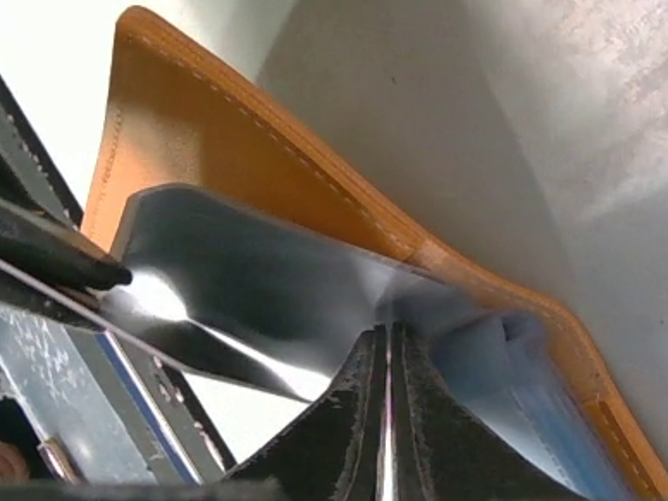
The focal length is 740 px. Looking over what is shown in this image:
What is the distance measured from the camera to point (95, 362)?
0.41 meters

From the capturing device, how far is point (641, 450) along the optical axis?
118 millimetres

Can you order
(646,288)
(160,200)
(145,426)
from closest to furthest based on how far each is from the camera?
(646,288) → (160,200) → (145,426)

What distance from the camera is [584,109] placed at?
10.4 centimetres

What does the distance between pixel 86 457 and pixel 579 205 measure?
557 mm

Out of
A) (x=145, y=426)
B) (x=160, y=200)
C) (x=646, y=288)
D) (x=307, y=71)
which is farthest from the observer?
(x=145, y=426)

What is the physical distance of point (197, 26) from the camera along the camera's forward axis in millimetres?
181

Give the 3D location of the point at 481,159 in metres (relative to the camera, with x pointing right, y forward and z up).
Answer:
(0.025, 0.124, 0.015)

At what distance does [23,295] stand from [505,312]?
79 millimetres

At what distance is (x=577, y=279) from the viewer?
0.12m

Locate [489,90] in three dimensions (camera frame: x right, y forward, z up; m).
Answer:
(0.025, 0.116, 0.025)

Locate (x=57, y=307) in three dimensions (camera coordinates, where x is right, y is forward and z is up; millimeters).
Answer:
(-44, 124, -9)

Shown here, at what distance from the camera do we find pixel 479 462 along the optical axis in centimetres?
8.1

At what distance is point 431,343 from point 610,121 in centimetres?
5.4

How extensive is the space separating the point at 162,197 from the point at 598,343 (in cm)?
7.8

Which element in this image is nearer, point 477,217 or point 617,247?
point 617,247

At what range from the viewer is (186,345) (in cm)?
14.5

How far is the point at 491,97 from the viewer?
11.7 cm

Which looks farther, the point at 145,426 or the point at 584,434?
the point at 145,426

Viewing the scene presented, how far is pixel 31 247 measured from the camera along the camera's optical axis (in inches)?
4.76

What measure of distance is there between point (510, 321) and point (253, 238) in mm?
47

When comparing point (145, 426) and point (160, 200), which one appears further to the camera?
point (145, 426)
